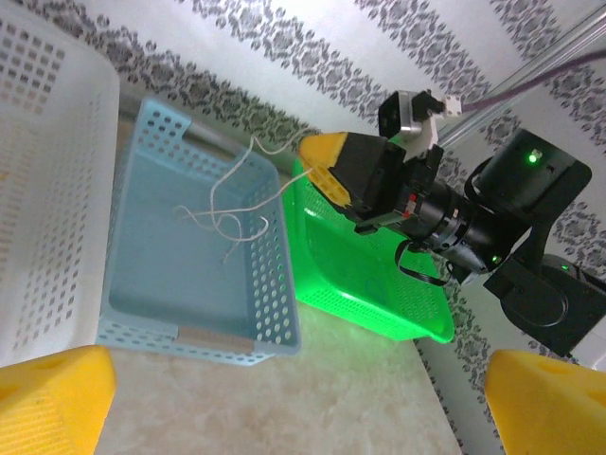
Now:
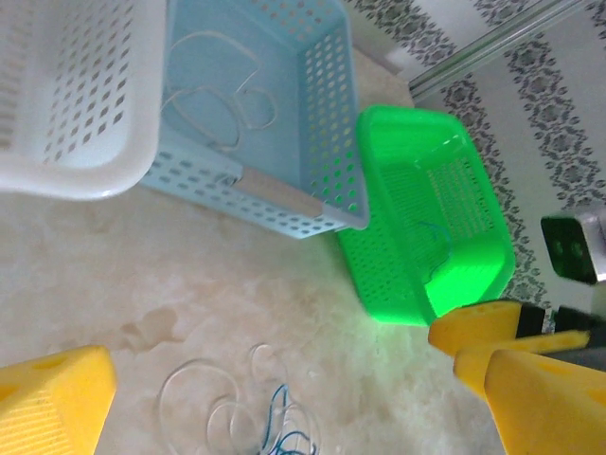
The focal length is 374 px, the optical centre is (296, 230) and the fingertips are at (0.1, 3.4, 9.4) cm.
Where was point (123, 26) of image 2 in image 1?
[79, 228]
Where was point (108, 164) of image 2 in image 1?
[61, 348]
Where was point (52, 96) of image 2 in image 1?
[25, 288]
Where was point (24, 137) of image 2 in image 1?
out of view
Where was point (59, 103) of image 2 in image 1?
[29, 296]
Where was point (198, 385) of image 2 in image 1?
out of view
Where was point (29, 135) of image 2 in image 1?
[4, 323]
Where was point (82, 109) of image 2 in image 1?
[45, 303]
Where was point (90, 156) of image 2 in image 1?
[47, 344]
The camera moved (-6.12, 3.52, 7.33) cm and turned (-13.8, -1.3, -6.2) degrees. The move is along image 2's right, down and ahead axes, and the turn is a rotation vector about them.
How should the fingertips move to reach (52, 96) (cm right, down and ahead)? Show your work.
Same point in image 1: (25, 288)
Lens distortion: small
Without the rotation = (25, 288) rotated by (13.8, 1.3, 6.2) degrees = (38, 169)
Disparity in y = 169 - 96 = 73 px
Pixels from centre = 169 - 230 = -61 px
Depth = (focal length · move down - pixels from centre · move ahead) / disparity = (374 · 3.52 - (-61) · 7.33) / 73 = (1316.48 - (-447.13)) / 73 = 1763.61 / 73 = 24.2 cm
Right of the camera ≈ -16.0 cm
Down from the camera ≈ -8.8 cm
Offset = (right, down, depth) - fingertips = (-16.0, -8.8, 24.2) - (0.1, 3.4, 9.4) = (-16.1, -12.2, 14.8) cm
If I closed now, would that point be between the fingertips? no
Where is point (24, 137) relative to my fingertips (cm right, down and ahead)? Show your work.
Same point in image 1: out of view, so can't triangulate
Depth by eye ≈ 22.8 cm
Right of the camera ≈ -16.9 cm
Down from the camera ≈ -5.7 cm
Offset = (right, down, depth) - fingertips = (-16.9, -5.7, 22.8) - (0.1, 3.4, 9.4) = (-17.0, -9.1, 13.4) cm
If I closed now, would that point be between the fingertips? no
